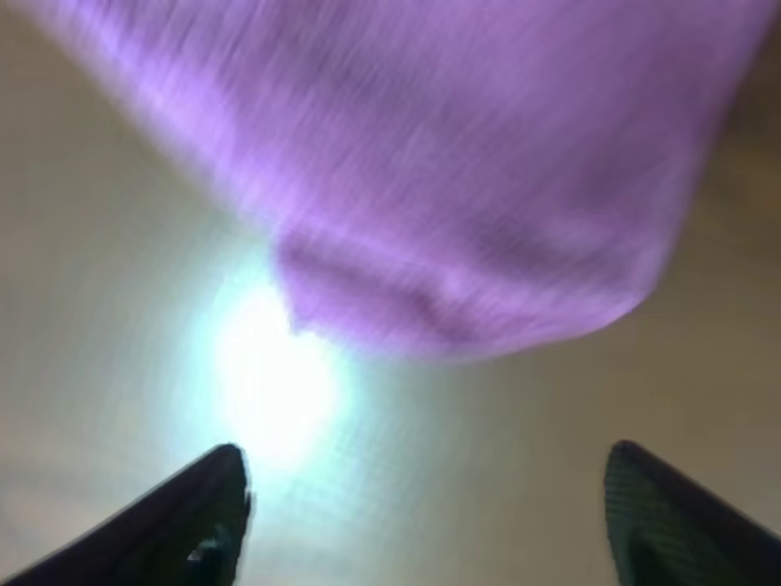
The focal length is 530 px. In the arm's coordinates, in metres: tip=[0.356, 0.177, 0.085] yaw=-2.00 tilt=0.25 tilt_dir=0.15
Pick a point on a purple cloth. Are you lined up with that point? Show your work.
Purple cloth: pixel (458, 140)
Going straight down, the gripper lands at: (456, 329)
Error right in the image ≈ -0.001 m
Error up in the image ≈ 0.064 m
Image right, in the arm's axes = (cos(yaw), sin(yaw)) = (cos(-2.00), sin(-2.00)) = (-0.416, -0.909)
Image up, in the arm's axes = (-sin(yaw), cos(yaw)) = (0.909, -0.416)
Move = error right × image right + error up × image up = -0.001 × (-0.416, -0.909) + 0.064 × (0.909, -0.416) = (0.059, -0.026) m
Target = tip + move = (0.356, 0.177) + (0.059, -0.026) = (0.415, 0.151) m
Length of the move = √(0.059² + (-0.026)²) = 0.064 m
Lined up (within 0.02 m)? 0.064 ≥ 0.02, so no
